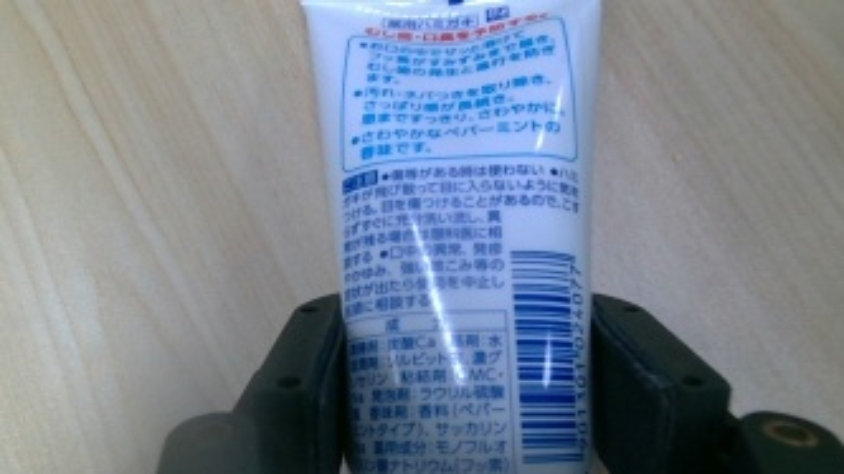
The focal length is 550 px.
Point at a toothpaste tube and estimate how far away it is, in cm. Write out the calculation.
Location: (457, 79)
Edge pixels: (343, 304), (589, 304)
Apparent size = 589 − 343 = 246 px
Actual size ≈ 3.8 cm
Depth = focal length × actual size ÷ apparent size = 550 × 3.8 ÷ 246 = 8.5 cm
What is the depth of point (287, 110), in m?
0.122
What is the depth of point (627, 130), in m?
0.113
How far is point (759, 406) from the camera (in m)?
0.106
